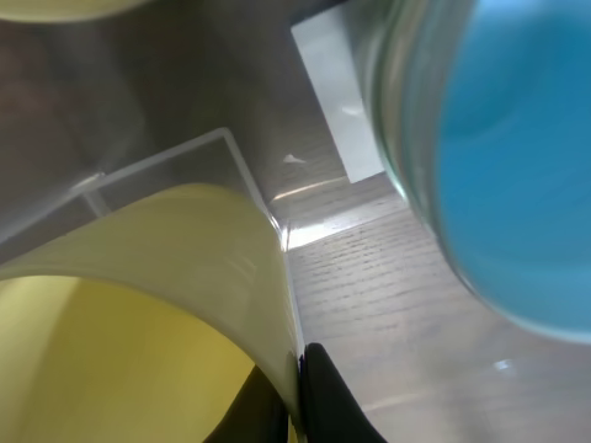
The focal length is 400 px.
> At what distance from the camera does the surface at (254, 126) appear? (in centimeters) Roughly is fine.
18
> camera-to-surface at (400, 213) minus camera-to-surface at (384, 86)? (in centimeters) Roughly is fine.
3
> How far into the scene is the surface at (362, 134), counting from the camera? (in centimeters) Roughly is fine.
18
> For this image, determine the depth of the surface at (86, 169). (in centimeters) Roughly is fine.
19
